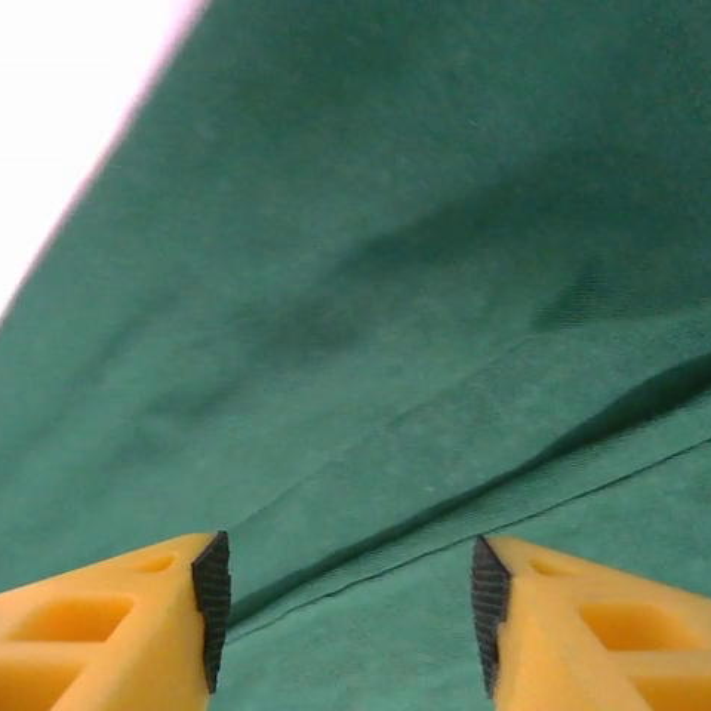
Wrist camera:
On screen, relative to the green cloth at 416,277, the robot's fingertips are lower.
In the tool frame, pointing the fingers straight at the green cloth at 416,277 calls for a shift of 1.4 centimetres right and 3.0 centimetres up.
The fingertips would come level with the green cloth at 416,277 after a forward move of 5.4 centimetres.
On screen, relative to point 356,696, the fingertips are higher.
